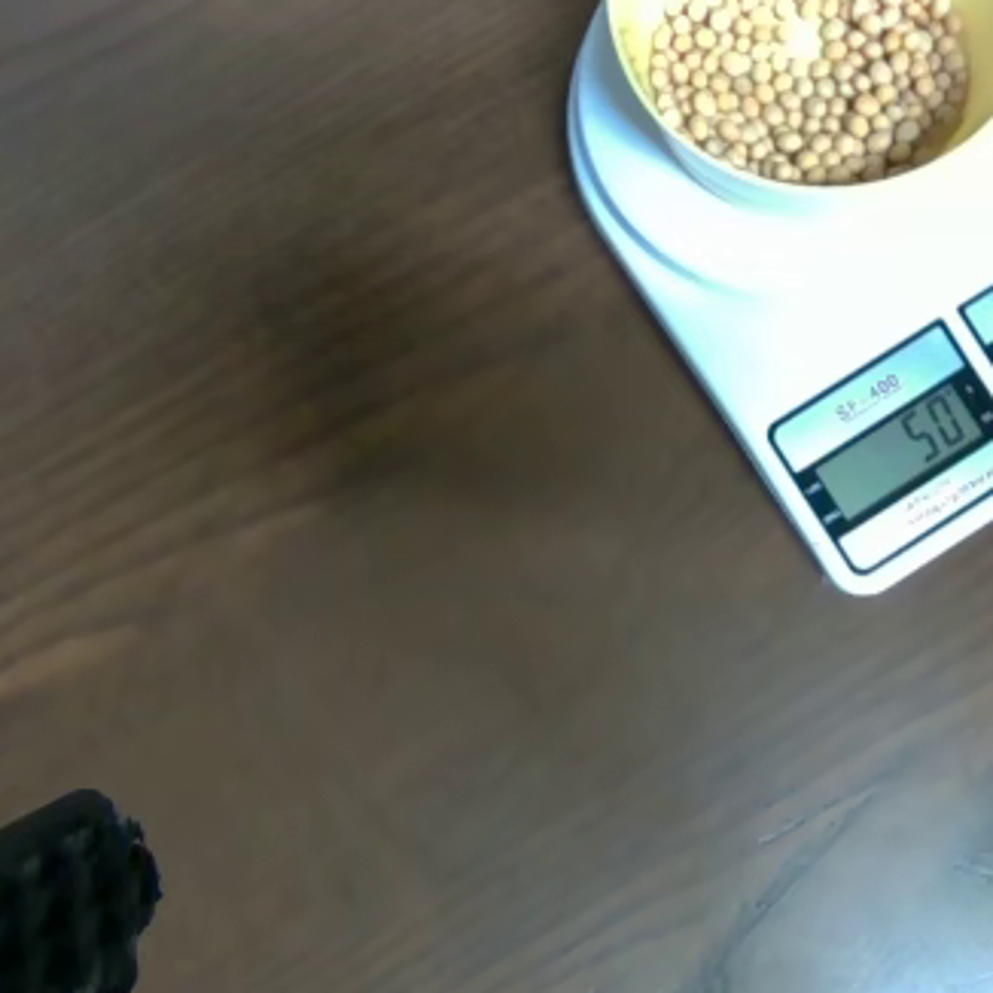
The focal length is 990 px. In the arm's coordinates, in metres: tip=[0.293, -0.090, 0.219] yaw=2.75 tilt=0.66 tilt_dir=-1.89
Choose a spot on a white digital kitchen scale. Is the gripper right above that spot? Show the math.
White digital kitchen scale: at (930, 345)
Going straight down, the gripper lands at: (653, 759)
Error right in the image ≈ 0.088 m
Error up in the image ≈ 0.128 m
Image right, in the arm's axes = (cos(yaw), sin(yaw)) = (cos(2.75), sin(2.75)) = (-0.924, 0.382)
Image up, in the arm's axes = (-sin(yaw), cos(yaw)) = (-0.382, -0.924)
Move = error right · image right + error up · image up = 0.088 · (-0.924, 0.382) + 0.128 · (-0.382, -0.924) = (-0.130, -0.085) m
Goal = tip + move = (0.293, -0.090) + (-0.130, -0.085) = (0.163, -0.175) m
Distance to move = √((-0.130)² + (-0.085)²) = 0.155 m
Lined up (within 0.02 m)? 0.155 ≥ 0.02, so no
